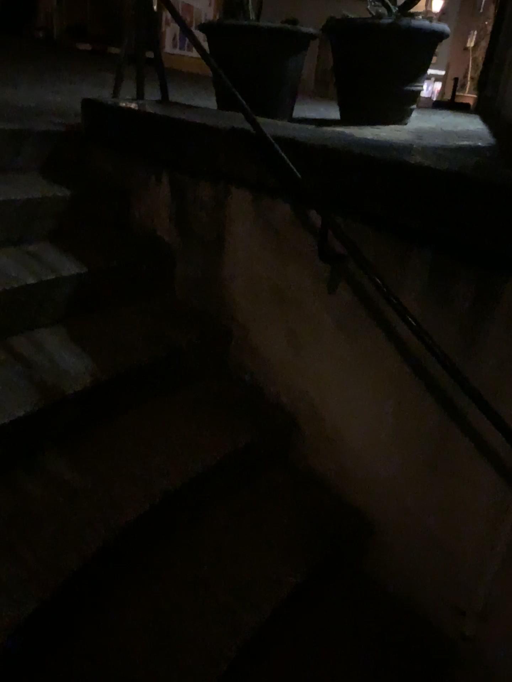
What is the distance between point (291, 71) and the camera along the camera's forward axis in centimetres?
234

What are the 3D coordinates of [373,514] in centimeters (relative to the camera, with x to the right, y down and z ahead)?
(34, 52, 164)

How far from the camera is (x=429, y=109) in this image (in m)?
3.38

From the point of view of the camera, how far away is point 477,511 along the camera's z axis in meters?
1.39

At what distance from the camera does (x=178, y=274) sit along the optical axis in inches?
81.7

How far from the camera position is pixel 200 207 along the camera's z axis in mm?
1912

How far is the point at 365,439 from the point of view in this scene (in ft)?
5.24

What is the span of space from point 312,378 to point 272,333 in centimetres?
20

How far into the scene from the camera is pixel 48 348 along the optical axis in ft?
5.35

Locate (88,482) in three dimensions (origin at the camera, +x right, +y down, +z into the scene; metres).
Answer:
(-0.41, 0.37, 1.40)

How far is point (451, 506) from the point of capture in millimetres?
1441

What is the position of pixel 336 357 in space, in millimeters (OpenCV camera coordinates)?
(228, 66, 1604)

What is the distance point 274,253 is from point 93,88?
3.13 meters

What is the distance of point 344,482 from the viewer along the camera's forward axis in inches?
67.0
